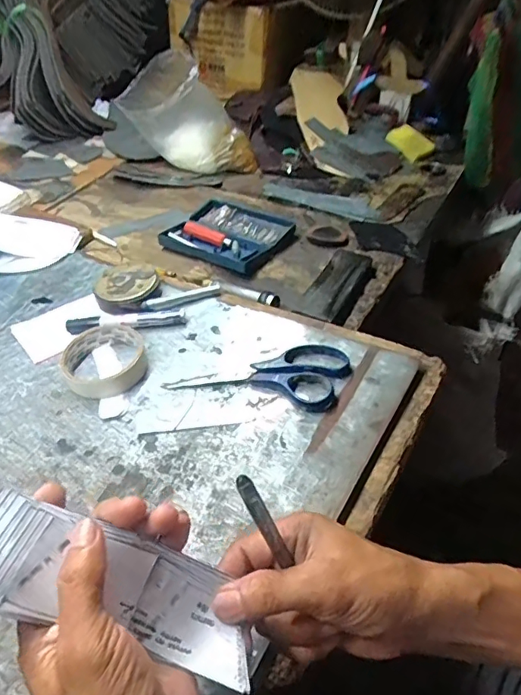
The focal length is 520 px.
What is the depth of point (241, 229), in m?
0.733
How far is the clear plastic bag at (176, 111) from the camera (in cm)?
87.6
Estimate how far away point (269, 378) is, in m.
0.498
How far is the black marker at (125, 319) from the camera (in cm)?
57.6
